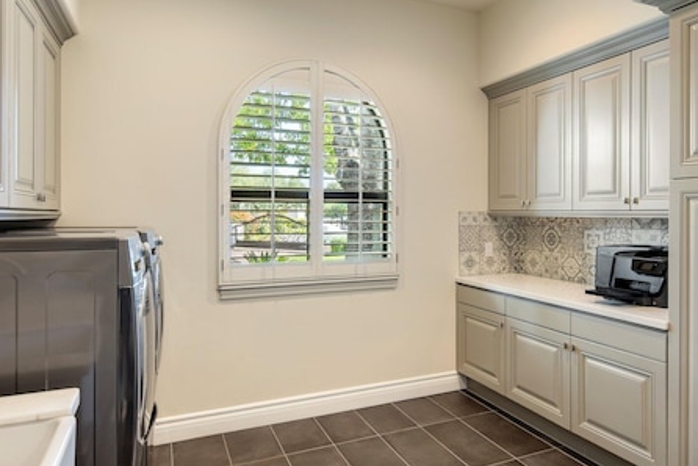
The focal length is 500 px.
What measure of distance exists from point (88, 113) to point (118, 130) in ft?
0.54

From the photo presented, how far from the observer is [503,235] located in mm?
3827

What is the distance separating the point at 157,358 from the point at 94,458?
712 mm

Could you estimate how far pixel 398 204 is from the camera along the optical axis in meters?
3.45

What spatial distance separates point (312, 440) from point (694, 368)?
201 cm

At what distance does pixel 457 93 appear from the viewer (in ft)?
12.0

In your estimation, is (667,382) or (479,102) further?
(479,102)

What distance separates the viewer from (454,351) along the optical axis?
3699 mm

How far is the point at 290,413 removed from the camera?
3.22 meters

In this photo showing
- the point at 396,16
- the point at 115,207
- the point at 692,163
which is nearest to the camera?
the point at 692,163

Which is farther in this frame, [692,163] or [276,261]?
[276,261]

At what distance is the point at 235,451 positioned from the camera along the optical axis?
2833 millimetres

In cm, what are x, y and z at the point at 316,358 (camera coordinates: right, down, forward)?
(-20, 83, 330)

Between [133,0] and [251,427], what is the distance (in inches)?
101

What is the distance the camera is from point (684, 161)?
2.01 m

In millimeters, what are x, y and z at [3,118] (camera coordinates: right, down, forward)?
(-1165, -390, 1794)

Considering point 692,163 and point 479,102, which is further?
point 479,102

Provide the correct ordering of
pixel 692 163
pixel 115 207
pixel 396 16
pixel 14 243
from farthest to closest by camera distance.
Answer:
1. pixel 396 16
2. pixel 115 207
3. pixel 692 163
4. pixel 14 243

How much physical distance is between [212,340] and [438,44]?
2548mm

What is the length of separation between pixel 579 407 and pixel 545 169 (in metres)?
1.49

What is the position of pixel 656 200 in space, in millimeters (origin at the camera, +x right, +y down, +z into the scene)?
(1580, -164, 2458)

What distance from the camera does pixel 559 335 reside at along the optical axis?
270cm

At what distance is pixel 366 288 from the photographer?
3416mm
